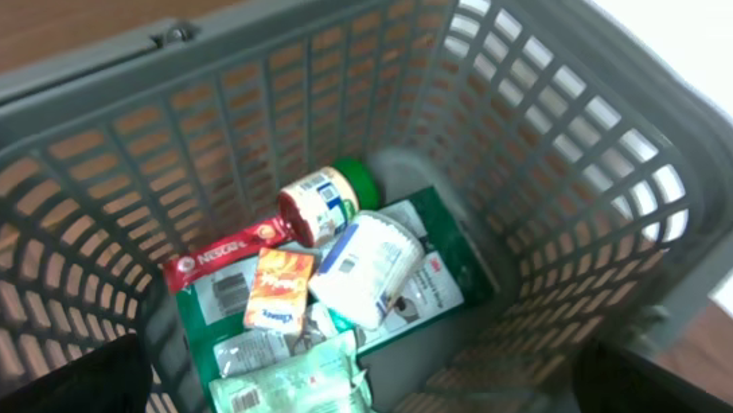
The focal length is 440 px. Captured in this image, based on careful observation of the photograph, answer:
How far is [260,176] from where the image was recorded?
1.333ft

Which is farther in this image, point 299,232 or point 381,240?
point 299,232

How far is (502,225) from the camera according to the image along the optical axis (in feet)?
1.574

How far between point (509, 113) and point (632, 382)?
0.355m

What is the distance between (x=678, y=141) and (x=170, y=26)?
332 millimetres

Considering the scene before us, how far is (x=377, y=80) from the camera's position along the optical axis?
0.401 metres

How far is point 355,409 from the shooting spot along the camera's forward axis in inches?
15.08

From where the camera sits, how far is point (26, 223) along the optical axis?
0.848ft

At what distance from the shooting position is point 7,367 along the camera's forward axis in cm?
20.8

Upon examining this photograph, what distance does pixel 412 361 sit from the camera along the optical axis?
429 mm

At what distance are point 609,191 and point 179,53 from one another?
33.0 centimetres

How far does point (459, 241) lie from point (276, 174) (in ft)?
0.697

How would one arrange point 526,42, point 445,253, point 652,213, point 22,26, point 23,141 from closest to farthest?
point 23,141, point 652,213, point 526,42, point 445,253, point 22,26

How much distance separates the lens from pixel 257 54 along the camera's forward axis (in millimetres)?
292

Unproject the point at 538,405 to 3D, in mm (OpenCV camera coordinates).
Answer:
(82, 95, 207)

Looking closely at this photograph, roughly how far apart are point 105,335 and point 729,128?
1.503 ft

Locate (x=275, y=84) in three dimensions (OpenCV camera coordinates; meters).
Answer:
(-0.068, -0.091, 0.323)

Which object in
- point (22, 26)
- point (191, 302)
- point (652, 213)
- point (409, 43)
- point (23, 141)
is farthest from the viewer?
point (22, 26)

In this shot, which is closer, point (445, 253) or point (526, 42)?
point (526, 42)

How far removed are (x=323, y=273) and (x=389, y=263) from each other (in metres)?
0.058

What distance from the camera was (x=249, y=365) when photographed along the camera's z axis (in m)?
0.396

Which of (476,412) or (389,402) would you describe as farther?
(389,402)

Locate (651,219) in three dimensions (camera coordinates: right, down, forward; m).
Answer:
(0.206, 0.010, 0.315)
